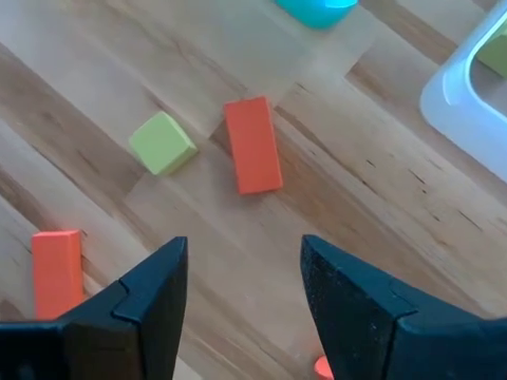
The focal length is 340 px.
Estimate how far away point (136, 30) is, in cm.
24.5
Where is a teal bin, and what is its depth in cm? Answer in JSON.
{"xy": [322, 16], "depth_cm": 20.7}
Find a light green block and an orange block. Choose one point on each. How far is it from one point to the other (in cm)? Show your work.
Light green block: pixel (161, 143), depth ≈ 21.4 cm
Orange block: pixel (247, 112), depth ≈ 22.3 cm
Gap across the image ≈ 5.9 cm
Depth gap = 22.3 − 21.4 = 0.9 cm
Distance = √(gap across the image² + depth gap²) = √(5.9² + 0.9²) = 6.0 cm
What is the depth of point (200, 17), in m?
0.241
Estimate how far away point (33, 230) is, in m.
0.255
